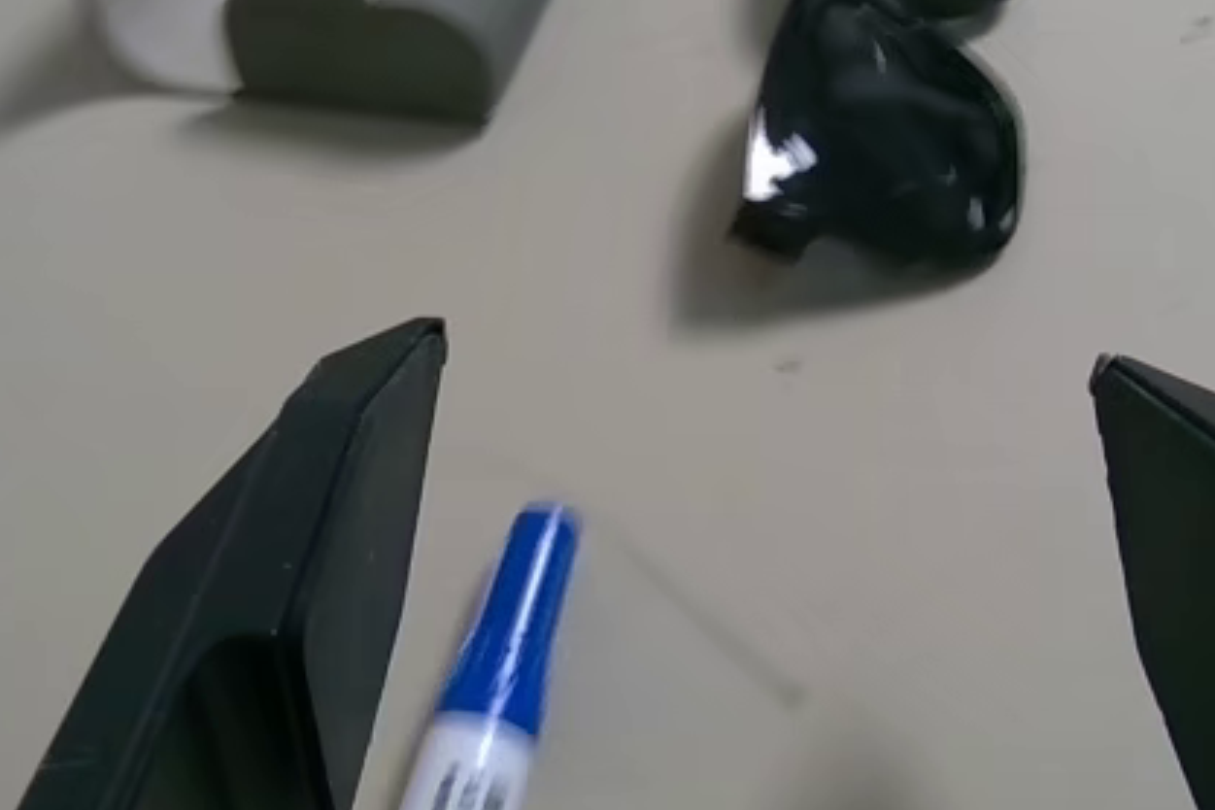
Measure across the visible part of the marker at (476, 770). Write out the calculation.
Physical size ~ 1.3 cm
Endpoints: (421, 751), (523, 787)
Apparent size = sqrt((523 - 421)**2 + (787 - 751)**2) = 108 px
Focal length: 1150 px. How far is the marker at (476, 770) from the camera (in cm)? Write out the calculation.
Distance = focal length * physical size / apparent size = 1150 * 1.3 / 108 = 13.8 cm
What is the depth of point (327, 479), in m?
0.09
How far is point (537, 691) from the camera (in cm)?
14.6
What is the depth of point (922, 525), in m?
0.17
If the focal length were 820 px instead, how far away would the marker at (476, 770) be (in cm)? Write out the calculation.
Distance = focal length * physical size / apparent size = 820 * 1.3 / 108 = 9.9 cm
